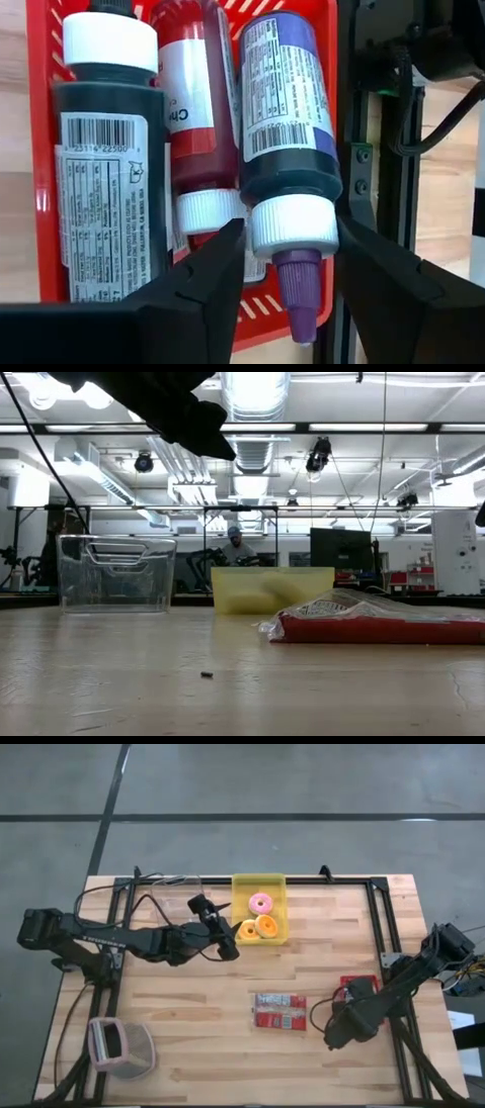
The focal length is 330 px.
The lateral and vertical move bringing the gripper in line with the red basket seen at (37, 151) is eight centimetres left and three centimetres up.
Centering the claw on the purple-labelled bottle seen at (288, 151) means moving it zero centimetres left and three centimetres up.
